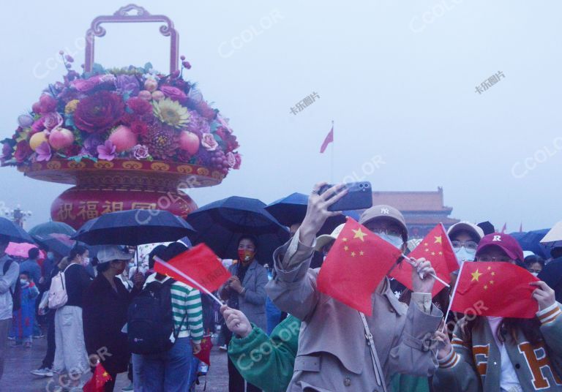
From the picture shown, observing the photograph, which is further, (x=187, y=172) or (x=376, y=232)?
(x=187, y=172)

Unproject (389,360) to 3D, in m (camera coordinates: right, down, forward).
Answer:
(0.44, 0.66, 2.57)

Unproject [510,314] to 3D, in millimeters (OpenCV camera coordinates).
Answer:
(1133, 584, 3145)

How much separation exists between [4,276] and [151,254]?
1.91 metres

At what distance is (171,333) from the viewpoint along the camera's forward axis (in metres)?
5.48

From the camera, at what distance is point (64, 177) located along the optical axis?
9430mm

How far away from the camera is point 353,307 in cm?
251

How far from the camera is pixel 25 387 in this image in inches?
335

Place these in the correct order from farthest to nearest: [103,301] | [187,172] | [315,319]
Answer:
[187,172]
[103,301]
[315,319]

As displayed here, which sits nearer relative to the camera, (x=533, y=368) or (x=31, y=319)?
(x=533, y=368)

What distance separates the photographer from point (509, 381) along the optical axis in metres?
3.10

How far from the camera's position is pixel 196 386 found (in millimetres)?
8664

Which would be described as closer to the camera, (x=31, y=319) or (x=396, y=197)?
(x=31, y=319)

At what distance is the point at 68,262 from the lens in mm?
8219

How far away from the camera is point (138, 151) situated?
848 cm

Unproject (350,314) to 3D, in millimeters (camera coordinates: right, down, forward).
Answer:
(283, 482, 2578)

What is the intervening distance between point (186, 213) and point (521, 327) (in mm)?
6594

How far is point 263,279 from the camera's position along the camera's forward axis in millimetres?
6148

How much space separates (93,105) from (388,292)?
6696 mm

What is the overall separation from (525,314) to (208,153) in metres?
6.51

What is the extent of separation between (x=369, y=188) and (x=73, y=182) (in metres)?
8.25

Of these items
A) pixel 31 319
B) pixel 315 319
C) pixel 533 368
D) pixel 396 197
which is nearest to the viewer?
pixel 315 319

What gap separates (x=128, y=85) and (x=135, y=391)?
14.9 feet
